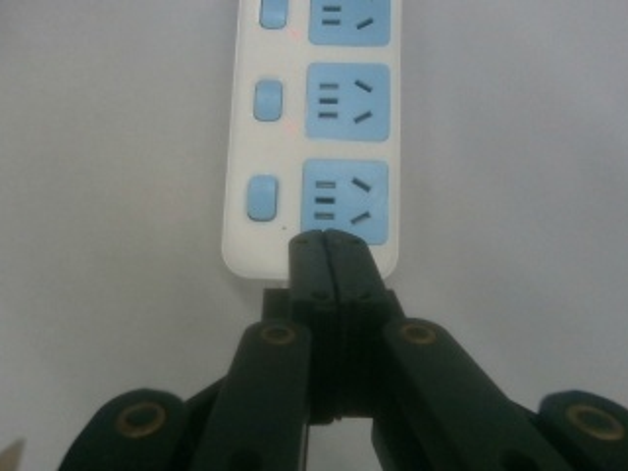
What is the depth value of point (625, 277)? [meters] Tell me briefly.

The depth is 0.200 m.

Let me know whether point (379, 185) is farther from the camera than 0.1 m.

yep

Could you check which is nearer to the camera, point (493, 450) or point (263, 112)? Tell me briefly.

Point (493, 450) is nearer the lens.

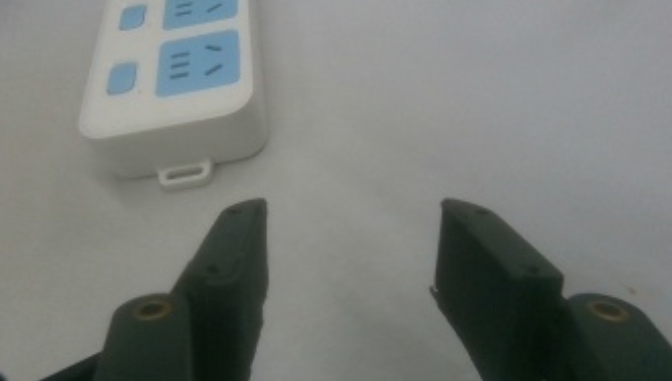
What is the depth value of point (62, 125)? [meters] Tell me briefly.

The depth is 0.209 m.

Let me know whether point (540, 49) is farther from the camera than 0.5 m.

nope

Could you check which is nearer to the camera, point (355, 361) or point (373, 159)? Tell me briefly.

Point (355, 361) is nearer the lens.

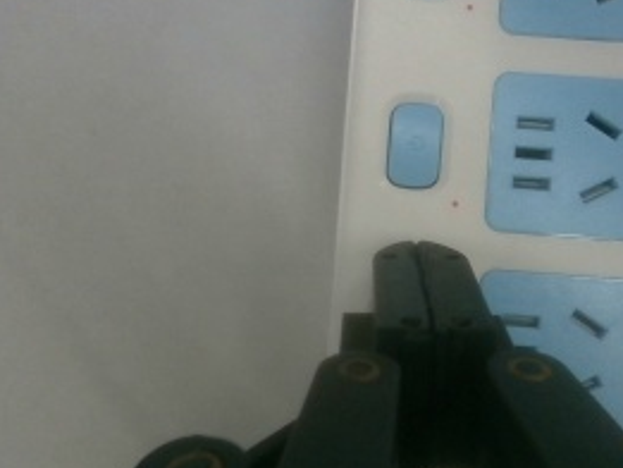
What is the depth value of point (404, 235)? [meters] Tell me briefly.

The depth is 0.111 m.

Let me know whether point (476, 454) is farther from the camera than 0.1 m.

nope

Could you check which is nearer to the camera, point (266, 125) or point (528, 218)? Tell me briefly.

Point (528, 218) is nearer the lens.

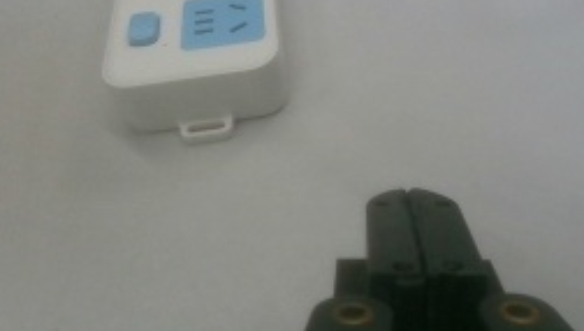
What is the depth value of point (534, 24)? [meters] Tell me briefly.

The depth is 0.237 m.

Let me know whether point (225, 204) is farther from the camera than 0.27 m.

nope

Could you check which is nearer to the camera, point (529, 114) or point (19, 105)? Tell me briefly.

Point (529, 114) is nearer the lens.

